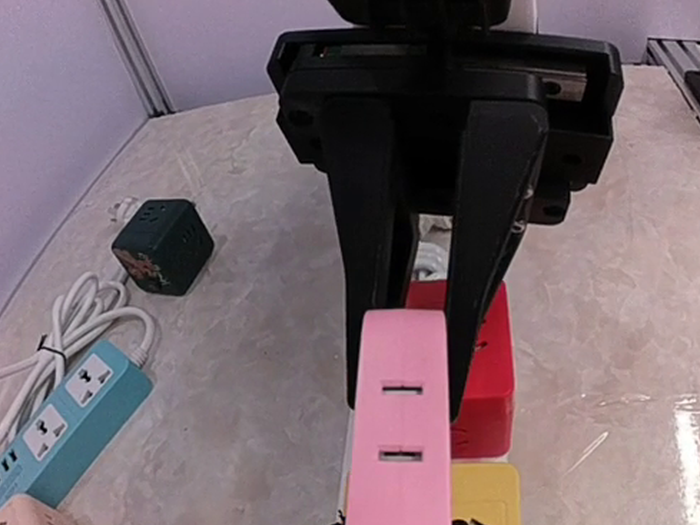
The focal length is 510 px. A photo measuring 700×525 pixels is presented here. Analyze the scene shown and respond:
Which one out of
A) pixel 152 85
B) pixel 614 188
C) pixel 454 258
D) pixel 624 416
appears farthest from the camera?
pixel 152 85

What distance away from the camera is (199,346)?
1.152ft

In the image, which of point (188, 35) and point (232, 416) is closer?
point (232, 416)

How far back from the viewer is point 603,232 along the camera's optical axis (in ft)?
1.081

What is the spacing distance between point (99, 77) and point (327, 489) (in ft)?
2.168

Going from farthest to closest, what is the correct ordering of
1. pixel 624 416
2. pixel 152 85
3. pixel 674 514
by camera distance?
1. pixel 152 85
2. pixel 624 416
3. pixel 674 514

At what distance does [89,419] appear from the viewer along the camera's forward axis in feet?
0.966

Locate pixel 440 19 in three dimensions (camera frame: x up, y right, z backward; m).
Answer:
(0.048, 0.017, -0.092)

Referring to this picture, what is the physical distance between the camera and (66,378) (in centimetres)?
32.1

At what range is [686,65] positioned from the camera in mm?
478

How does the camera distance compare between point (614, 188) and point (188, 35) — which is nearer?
point (614, 188)

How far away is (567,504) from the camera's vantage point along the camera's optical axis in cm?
21.1

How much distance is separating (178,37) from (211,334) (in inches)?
21.31

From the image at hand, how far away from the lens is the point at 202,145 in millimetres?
583

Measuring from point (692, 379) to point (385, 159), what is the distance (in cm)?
23.4

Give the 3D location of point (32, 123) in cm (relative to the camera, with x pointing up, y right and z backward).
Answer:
(17.9, -40.3, -54.0)

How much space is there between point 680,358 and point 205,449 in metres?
0.291

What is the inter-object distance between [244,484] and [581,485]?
0.184 meters

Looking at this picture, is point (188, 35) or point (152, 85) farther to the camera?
point (152, 85)

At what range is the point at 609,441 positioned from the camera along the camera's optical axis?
0.747 ft

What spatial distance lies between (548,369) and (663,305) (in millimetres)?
90

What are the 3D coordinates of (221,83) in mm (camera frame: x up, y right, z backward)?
(278, -202, -740)

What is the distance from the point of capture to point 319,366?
0.312 metres
